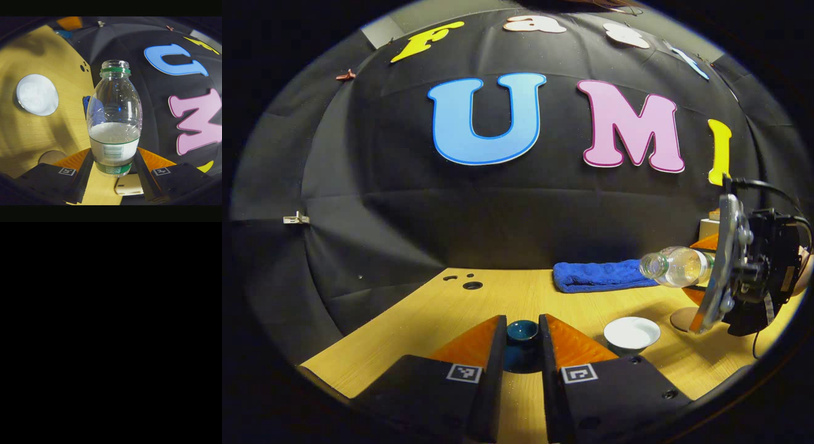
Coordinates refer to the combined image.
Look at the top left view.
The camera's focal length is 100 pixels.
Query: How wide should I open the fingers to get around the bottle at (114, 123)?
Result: 5.9 centimetres
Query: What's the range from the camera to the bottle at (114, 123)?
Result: 9.7 centimetres
